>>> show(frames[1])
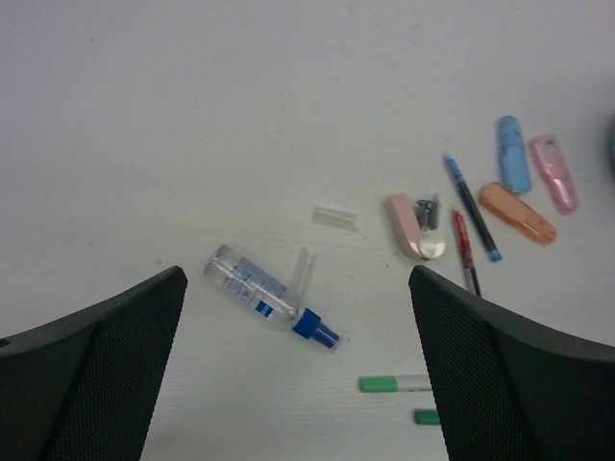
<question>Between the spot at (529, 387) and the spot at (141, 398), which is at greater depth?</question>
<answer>The spot at (141, 398).</answer>
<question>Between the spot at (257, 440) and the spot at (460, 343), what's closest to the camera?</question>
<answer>The spot at (460, 343).</answer>
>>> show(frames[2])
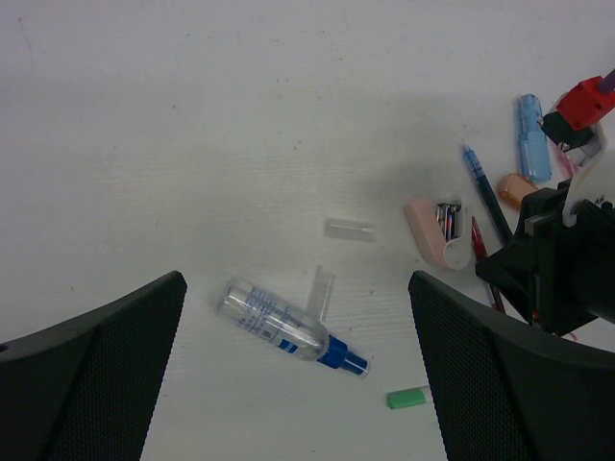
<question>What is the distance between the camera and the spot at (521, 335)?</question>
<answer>8.4 centimetres.</answer>
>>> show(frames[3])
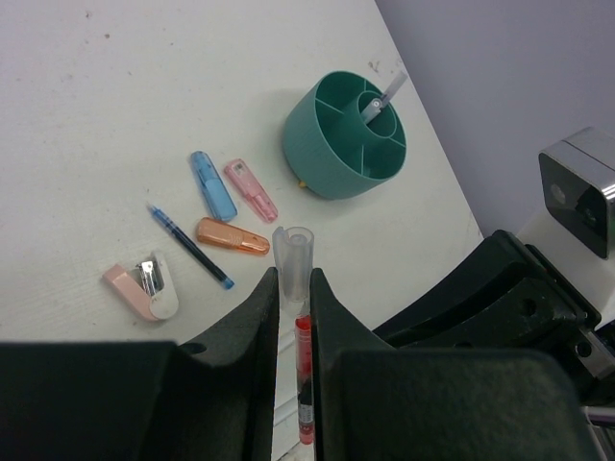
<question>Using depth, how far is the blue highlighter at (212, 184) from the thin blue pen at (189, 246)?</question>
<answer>7.4 centimetres.</answer>
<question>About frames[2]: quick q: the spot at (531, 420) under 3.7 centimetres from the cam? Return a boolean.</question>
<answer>False</answer>
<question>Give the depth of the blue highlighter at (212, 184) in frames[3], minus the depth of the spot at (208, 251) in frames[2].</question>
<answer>11.6 centimetres.</answer>
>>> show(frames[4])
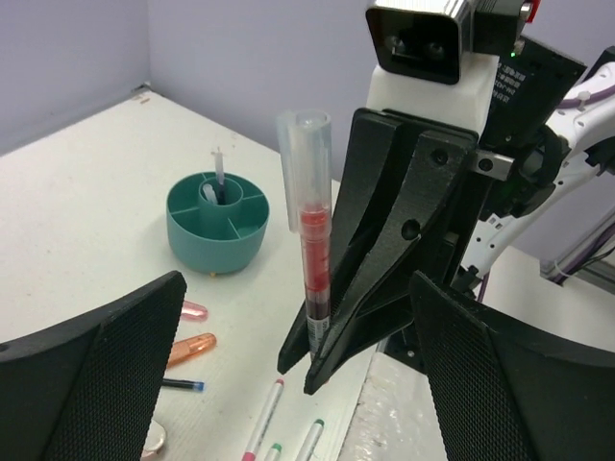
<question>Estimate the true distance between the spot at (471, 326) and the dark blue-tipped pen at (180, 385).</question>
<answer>44.0 centimetres.</answer>
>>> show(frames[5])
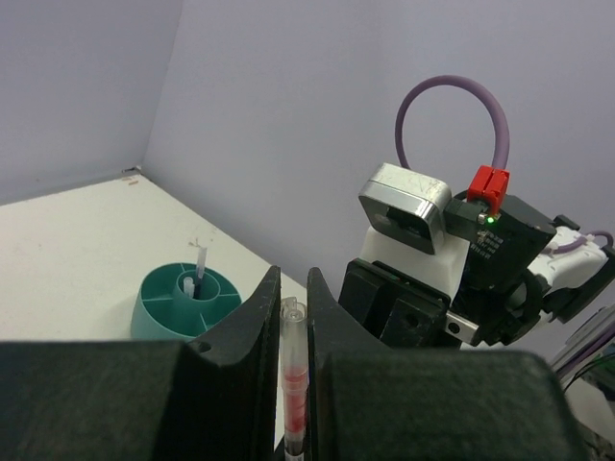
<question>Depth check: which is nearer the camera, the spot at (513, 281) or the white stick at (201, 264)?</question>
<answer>The spot at (513, 281).</answer>
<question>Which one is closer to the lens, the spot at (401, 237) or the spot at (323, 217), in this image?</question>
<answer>The spot at (401, 237).</answer>
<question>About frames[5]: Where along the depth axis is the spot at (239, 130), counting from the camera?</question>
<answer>84.1 centimetres.</answer>
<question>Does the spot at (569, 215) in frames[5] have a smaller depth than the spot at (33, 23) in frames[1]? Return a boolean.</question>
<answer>False</answer>
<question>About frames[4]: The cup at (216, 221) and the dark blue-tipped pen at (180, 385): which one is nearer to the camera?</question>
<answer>The dark blue-tipped pen.</answer>
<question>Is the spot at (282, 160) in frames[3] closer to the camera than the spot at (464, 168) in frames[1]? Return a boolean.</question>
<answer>False</answer>
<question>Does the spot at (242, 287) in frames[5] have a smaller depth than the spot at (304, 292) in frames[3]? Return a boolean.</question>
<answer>False</answer>
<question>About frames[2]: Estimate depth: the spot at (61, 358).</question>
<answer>7.8 centimetres.</answer>
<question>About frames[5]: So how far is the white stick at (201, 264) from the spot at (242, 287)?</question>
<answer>22.0 centimetres.</answer>
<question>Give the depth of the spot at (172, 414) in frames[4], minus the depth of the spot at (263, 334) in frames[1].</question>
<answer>10.0 centimetres.</answer>
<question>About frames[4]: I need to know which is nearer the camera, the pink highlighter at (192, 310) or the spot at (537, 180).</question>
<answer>The spot at (537, 180).</answer>
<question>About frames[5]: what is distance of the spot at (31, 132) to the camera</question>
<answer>65.7 centimetres.</answer>
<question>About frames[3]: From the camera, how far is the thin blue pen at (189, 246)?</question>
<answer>38.7 centimetres.</answer>
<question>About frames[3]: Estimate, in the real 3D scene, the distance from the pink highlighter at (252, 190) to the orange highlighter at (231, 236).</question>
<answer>6.5 centimetres.</answer>
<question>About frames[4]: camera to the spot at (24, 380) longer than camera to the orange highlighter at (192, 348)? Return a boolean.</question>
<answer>False</answer>
